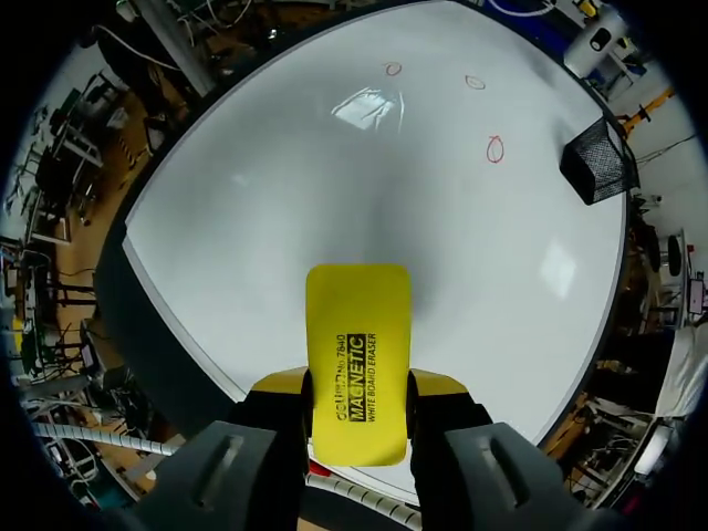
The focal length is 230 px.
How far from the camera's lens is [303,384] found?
83mm

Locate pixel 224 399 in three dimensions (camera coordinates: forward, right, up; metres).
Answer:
(0.170, -0.129, -0.123)

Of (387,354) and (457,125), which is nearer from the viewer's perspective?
(387,354)

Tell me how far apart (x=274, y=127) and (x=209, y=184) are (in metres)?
0.09

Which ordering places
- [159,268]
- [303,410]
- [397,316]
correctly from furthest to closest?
[159,268], [397,316], [303,410]

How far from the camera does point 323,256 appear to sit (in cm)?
18.3

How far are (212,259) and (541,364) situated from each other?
34.0cm

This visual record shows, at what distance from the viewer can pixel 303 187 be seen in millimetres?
188

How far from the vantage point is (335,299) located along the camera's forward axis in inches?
3.81

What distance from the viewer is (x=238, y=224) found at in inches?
7.27

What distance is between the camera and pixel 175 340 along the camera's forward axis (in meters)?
0.17

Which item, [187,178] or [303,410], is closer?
[303,410]

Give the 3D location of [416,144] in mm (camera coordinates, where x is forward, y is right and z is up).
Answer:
(193, 53, 119)

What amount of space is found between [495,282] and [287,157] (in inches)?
8.63

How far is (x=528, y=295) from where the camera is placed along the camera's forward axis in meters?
0.18

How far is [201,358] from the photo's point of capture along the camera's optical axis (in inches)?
6.82

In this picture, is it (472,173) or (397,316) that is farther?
(472,173)

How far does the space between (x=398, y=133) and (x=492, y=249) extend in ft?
0.46

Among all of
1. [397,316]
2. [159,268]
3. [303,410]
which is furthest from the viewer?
[159,268]

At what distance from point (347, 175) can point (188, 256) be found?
0.558 ft

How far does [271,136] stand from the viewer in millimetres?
193

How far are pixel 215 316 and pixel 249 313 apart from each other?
0.04 meters

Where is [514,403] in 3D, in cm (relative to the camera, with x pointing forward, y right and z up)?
(17.0, 15.8, -13.5)
